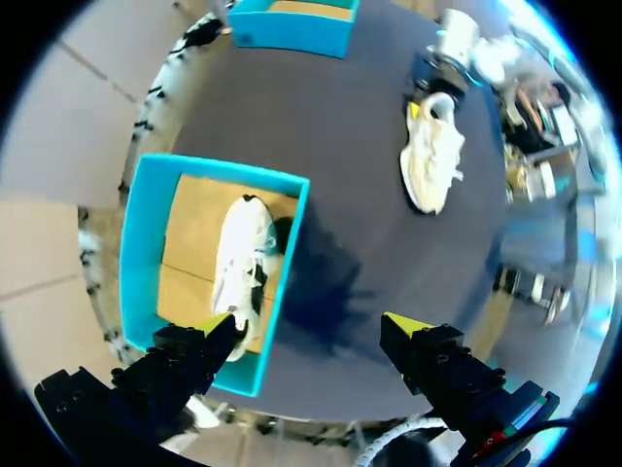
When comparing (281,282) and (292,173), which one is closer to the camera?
(281,282)

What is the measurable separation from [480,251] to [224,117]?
76.2cm

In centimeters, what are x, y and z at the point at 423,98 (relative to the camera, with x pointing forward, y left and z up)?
(34.3, -26.6, 32.6)

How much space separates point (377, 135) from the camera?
0.407 metres

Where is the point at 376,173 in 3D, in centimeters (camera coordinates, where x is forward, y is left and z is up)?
(41.1, -14.4, 13.9)

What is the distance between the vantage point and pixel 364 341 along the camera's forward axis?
0.430 meters

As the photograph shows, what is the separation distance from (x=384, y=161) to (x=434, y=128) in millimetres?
139

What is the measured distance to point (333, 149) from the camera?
402 millimetres

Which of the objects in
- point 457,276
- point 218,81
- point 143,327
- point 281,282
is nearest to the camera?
point 281,282

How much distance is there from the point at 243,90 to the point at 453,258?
667 mm

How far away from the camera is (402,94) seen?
405mm

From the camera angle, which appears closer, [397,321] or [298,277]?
[397,321]

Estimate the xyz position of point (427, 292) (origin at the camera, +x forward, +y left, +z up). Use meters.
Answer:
(0.435, -0.290, -0.133)

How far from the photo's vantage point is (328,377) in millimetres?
430

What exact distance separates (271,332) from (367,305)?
0.239 metres

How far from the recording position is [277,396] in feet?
1.392

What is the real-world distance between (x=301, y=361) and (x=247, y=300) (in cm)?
23.8

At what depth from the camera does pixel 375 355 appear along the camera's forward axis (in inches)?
17.13

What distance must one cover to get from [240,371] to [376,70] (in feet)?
2.592

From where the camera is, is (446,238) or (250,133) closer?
(250,133)

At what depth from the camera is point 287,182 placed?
0.281 meters

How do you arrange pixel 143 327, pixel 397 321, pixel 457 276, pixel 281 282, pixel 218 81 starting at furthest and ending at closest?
pixel 457 276 → pixel 218 81 → pixel 143 327 → pixel 281 282 → pixel 397 321

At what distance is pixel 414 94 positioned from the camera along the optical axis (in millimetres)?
349
